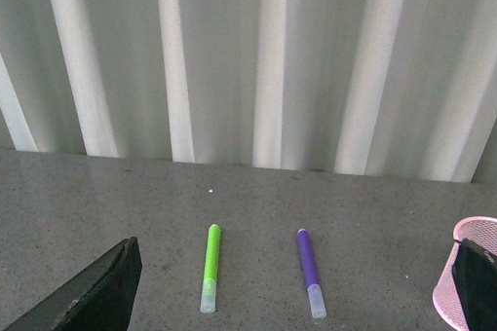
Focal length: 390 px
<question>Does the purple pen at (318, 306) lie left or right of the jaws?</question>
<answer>Right</answer>
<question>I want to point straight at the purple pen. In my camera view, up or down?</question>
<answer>Down</answer>
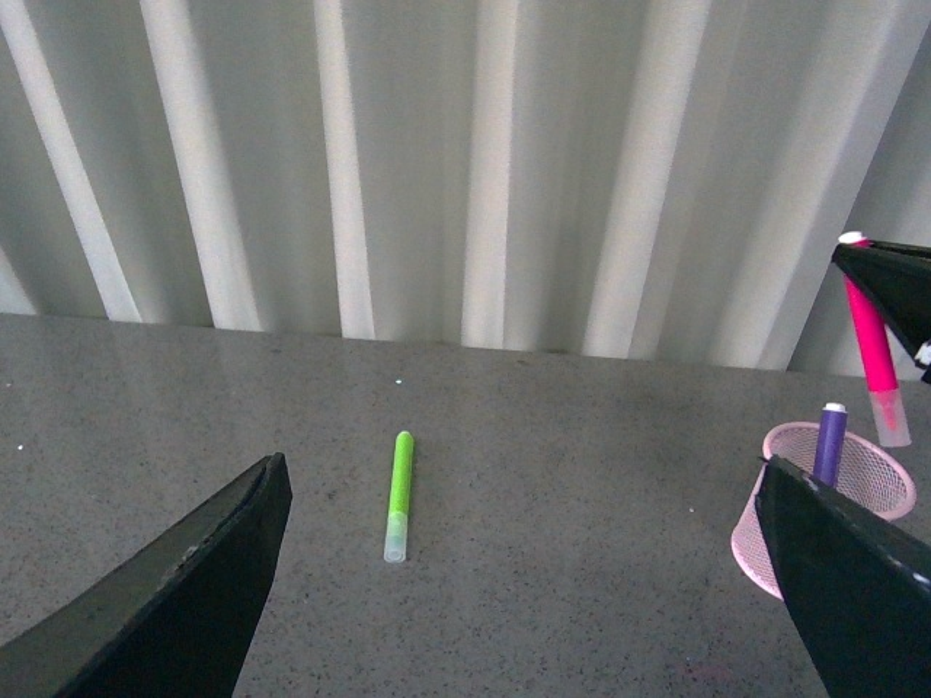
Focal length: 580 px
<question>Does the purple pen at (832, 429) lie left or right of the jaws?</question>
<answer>Right</answer>
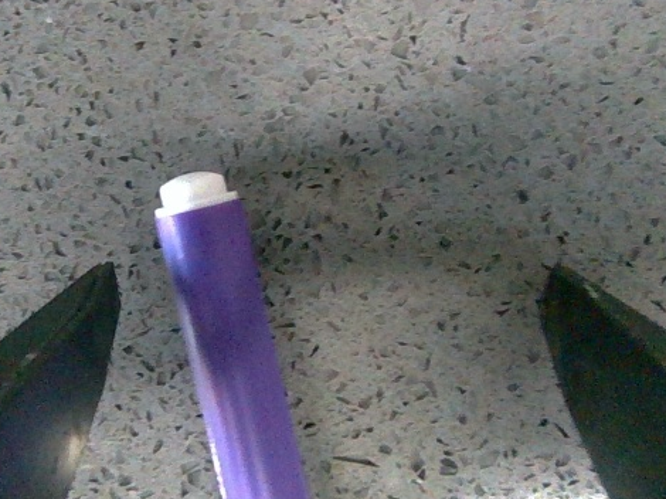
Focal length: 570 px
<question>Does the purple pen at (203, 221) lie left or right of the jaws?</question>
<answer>Left</answer>
